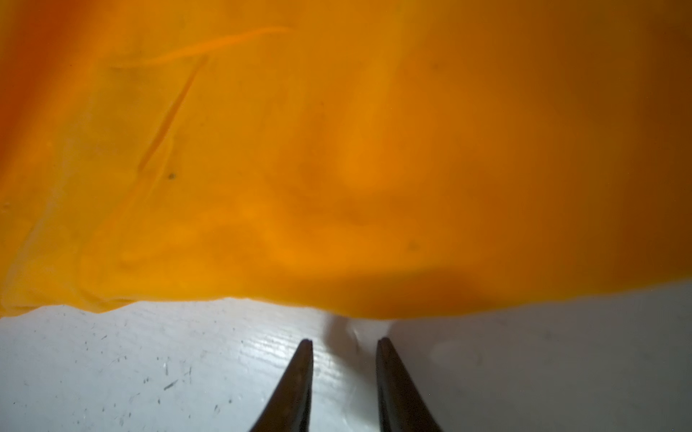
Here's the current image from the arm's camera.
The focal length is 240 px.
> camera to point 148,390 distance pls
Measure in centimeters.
The range from the camera to point 148,390 is 13.2 centimeters.
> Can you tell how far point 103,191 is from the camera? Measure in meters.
From the viewpoint of this photo, point 103,191 is 0.130 meters away.
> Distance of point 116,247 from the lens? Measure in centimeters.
From where the picture was taken, point 116,247 is about 13.1 centimeters away.
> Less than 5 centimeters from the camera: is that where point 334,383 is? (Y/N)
N
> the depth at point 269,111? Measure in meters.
The distance from the camera to point 269,111 is 0.105 meters.
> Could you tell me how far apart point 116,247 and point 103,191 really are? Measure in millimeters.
Taking depth into account, point 116,247 and point 103,191 are 29 millimeters apart.
